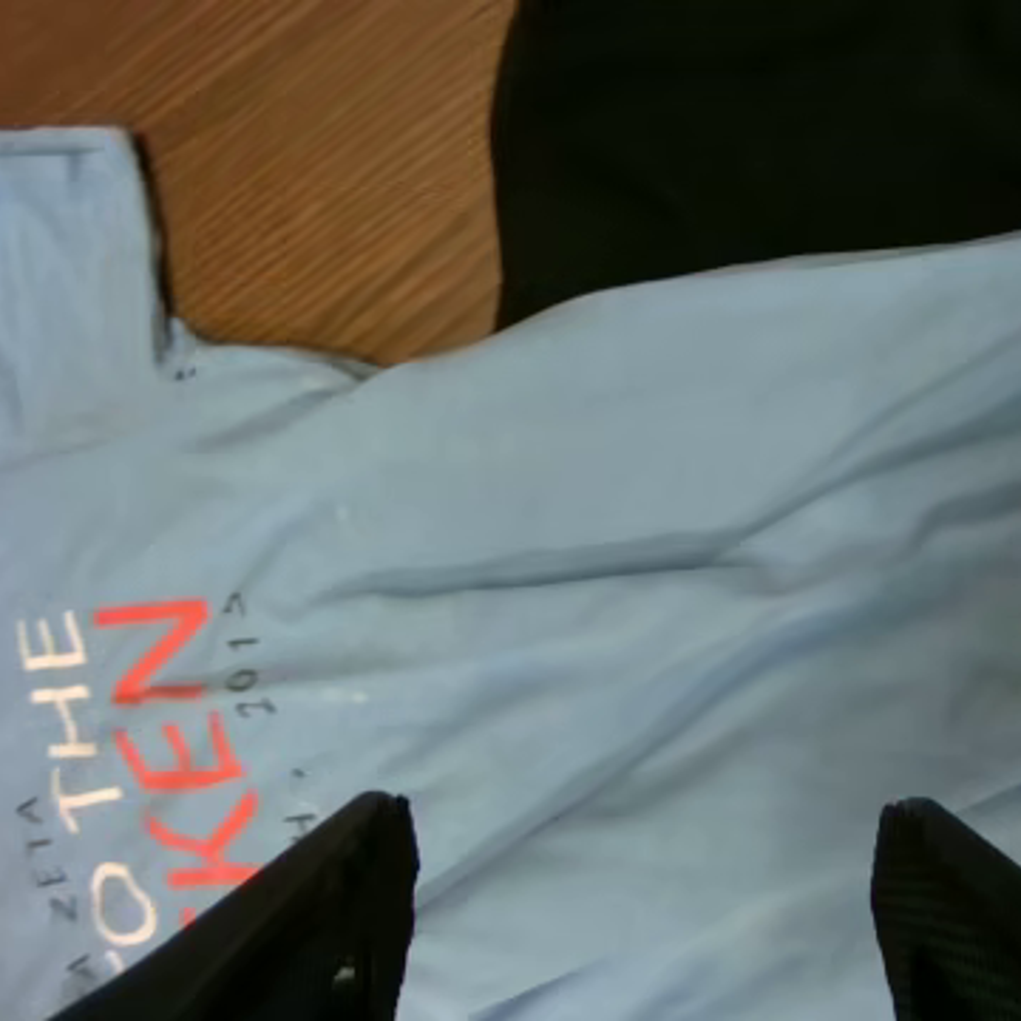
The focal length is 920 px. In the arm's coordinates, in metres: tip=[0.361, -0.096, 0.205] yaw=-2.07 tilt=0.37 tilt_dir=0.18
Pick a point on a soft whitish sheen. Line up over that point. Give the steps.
Soft whitish sheen: at (962, 523)
Where the gripper would land: (801, 524)
Offset right in the picture ≈ 0.050 m
Offset up in the picture ≈ 0.003 m
Picture right, in the arm's axes = (cos(yaw), sin(yaw)) = (cos(-2.07), sin(-2.07)) = (-0.479, -0.878)
Picture up, in the arm's axes = (-sin(yaw), cos(yaw)) = (0.878, -0.479)
Move = offset right × picture right + offset up × picture up = 0.050 × (-0.479, -0.878) + 0.003 × (0.878, -0.479) = (-0.021, -0.045) m
Target = tip + move = (0.361, -0.096) + (-0.021, -0.045) = (0.340, -0.141) m
Length of the move = √((-0.021)² + (-0.045)²) = 0.050 m
Already lined up (within 0.02 m)? 0.050 ≥ 0.02, so no
